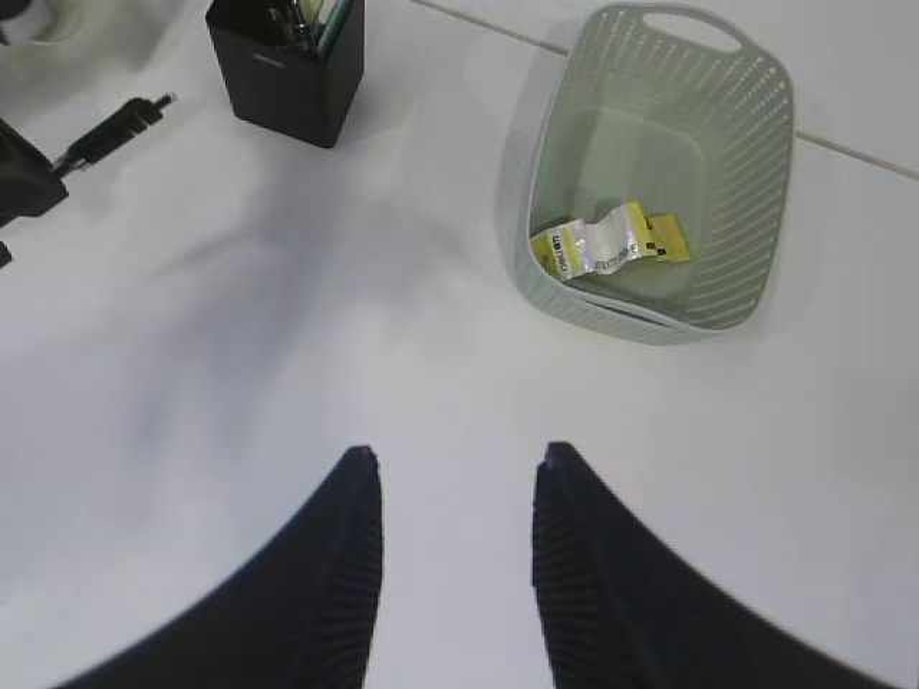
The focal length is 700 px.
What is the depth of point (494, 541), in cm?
44.9
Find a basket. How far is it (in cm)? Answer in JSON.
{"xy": [671, 122], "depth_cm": 54.0}
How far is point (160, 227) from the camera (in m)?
0.48
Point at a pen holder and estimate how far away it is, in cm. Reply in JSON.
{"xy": [289, 92], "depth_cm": 45.0}
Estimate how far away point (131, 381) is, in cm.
45.0
